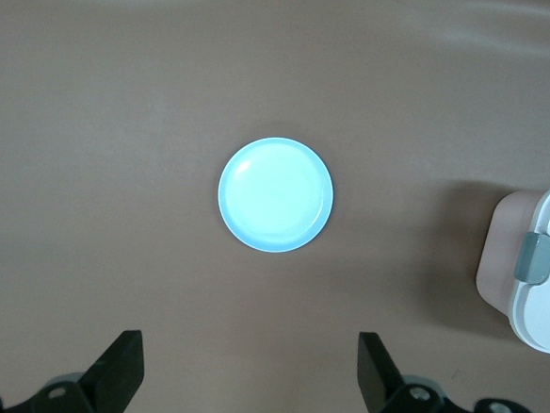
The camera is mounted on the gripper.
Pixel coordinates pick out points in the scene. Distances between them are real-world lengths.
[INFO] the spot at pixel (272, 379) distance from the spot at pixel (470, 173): 0.490 meters
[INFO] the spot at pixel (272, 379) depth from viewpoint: 0.635 meters
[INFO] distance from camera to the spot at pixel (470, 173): 0.610 meters
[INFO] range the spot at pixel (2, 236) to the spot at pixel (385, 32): 0.723 meters
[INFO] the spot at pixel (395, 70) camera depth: 0.596 meters
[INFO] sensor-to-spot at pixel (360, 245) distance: 0.618 meters
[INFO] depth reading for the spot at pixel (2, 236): 0.613 meters
